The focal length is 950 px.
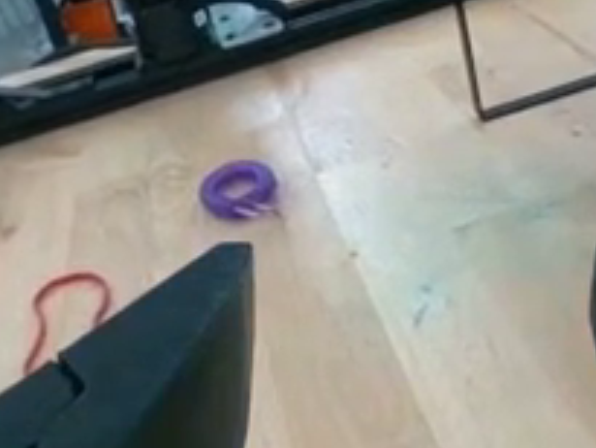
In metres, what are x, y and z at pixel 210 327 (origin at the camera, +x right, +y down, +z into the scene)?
(-0.007, 0.009, 0.083)

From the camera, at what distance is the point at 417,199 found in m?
0.47

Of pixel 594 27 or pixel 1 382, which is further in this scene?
pixel 594 27

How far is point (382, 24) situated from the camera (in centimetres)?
71.1

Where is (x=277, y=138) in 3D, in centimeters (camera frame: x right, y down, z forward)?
(-1.2, -5.4, 58.2)

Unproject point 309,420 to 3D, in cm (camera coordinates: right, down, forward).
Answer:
(0.5, 7.0, 35.3)

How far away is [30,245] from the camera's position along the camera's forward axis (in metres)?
0.55

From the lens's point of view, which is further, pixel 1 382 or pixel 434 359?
pixel 1 382

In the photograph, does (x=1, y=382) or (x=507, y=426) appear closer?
(x=507, y=426)

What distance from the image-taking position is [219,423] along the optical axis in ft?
0.29

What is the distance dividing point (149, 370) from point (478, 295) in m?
0.33

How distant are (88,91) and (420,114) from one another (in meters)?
0.27

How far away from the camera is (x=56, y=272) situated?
19.99 inches

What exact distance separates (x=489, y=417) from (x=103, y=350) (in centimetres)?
26.9

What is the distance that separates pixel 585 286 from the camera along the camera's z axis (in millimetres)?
374

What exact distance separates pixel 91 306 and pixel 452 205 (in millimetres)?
181

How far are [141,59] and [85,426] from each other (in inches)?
26.49

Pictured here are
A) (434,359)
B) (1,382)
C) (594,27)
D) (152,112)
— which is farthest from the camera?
(152,112)

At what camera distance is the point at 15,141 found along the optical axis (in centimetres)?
70.4

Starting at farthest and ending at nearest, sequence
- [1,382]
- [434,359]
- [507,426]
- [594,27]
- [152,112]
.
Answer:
[152,112] → [594,27] → [1,382] → [434,359] → [507,426]

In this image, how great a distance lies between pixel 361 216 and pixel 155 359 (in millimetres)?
398

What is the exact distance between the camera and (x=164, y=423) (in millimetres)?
71

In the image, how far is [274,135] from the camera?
588 millimetres
